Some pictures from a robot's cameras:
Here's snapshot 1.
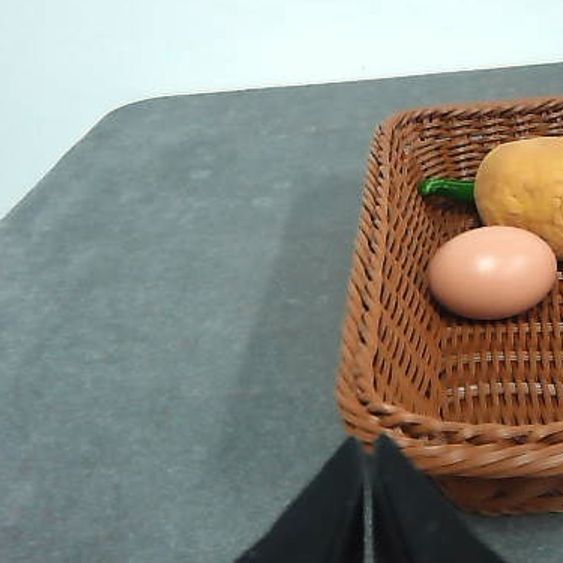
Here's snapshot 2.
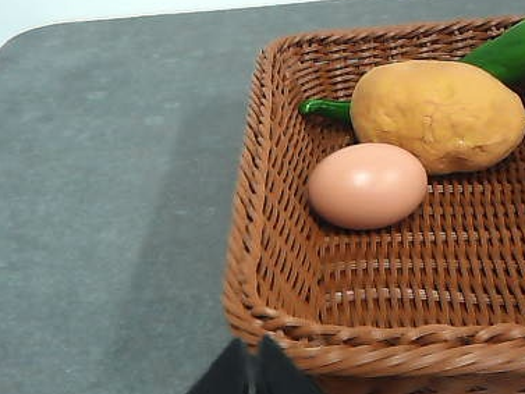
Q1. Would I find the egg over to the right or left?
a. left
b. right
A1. b

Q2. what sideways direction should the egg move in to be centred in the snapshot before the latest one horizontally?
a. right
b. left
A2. b

